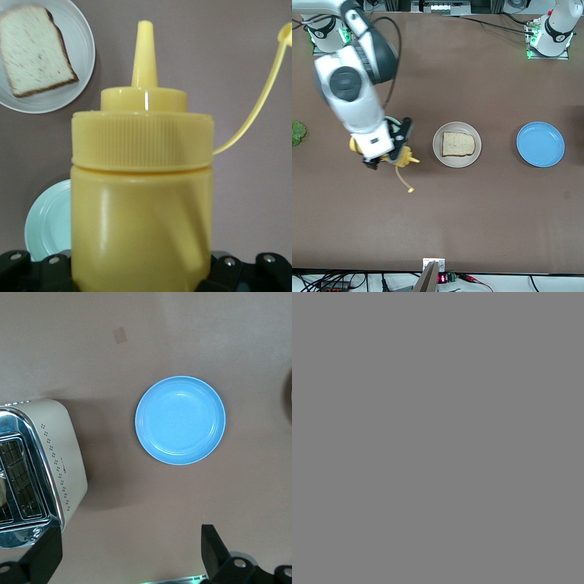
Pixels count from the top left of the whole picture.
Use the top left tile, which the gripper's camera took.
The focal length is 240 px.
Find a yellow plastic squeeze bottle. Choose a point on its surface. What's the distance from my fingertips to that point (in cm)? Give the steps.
Where the fingertips would meet: pixel (150, 236), depth ≈ 16.4 cm
Yellow plastic squeeze bottle: pixel (141, 204), depth ≈ 7.1 cm
Forward = object depth − fingertip depth = 7.1 − 16.4 = -9.3 cm
Right of the fingertips ≈ 0.3 cm
Down from the fingertips ≈ -4.3 cm
Distance = √(forward² + right² + down²) = √((-9.3)² + 0.3² + (-4.3)²) = 10.3 cm
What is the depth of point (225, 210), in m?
0.44
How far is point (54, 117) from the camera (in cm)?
41.2
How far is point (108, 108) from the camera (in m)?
0.08
